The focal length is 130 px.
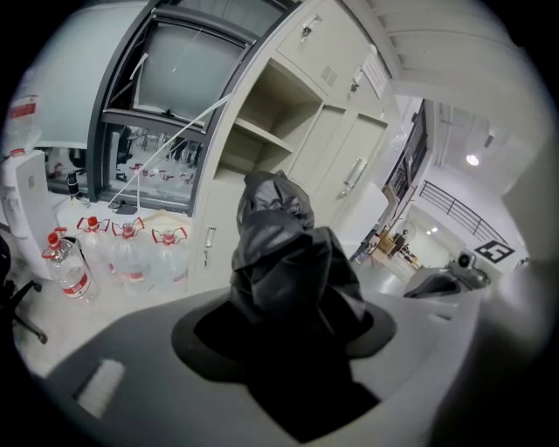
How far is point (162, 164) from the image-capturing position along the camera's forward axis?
3.485ft

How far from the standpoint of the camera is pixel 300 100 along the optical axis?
1.504ft

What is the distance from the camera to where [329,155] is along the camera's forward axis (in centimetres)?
39.9

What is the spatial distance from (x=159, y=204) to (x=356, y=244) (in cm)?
185.3

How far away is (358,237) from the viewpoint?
1143 millimetres

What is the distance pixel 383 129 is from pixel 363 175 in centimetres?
16.6

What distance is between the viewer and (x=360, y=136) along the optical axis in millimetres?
336

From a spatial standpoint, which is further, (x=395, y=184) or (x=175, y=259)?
(x=395, y=184)

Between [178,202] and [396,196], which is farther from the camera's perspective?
[396,196]

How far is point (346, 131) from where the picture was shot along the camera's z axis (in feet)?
1.164

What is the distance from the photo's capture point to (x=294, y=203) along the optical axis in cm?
11.4

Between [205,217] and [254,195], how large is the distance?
40.7 centimetres

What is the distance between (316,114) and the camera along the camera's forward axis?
398 millimetres

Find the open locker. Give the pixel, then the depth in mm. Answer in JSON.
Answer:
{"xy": [271, 113], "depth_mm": 656}

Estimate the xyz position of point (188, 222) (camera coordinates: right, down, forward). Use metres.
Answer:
(-0.772, -0.001, 0.966)

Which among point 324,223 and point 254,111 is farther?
point 254,111

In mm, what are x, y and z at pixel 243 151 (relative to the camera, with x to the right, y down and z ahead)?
(-227, -427, 721)

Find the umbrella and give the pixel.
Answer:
(288, 262)

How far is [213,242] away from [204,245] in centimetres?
4.0
